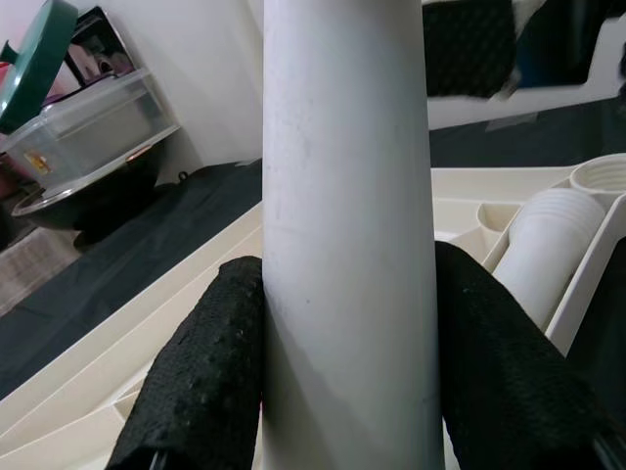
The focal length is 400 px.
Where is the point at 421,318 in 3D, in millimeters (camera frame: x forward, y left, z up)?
(74, -20, -17)

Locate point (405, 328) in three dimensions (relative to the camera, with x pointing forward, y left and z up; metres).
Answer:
(0.072, -0.016, -0.018)

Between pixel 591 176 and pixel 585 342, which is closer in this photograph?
pixel 585 342

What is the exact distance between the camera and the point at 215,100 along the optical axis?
74.7 cm

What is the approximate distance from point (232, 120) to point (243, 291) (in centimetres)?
72.6

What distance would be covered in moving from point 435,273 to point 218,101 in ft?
2.424

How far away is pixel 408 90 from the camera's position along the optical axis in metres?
0.079

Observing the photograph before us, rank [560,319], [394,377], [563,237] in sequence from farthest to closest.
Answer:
1. [563,237]
2. [560,319]
3. [394,377]

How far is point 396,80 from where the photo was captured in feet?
0.254

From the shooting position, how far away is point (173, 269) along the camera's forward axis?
0.404m

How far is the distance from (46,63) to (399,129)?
0.857 metres

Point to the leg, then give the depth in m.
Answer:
(346, 236), 0.073 m

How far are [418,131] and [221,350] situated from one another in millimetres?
56

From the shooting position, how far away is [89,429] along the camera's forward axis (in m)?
0.279

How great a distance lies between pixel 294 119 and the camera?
79mm

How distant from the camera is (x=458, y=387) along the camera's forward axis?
0.071 meters

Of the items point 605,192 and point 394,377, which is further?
point 605,192

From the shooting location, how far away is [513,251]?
23.6 cm
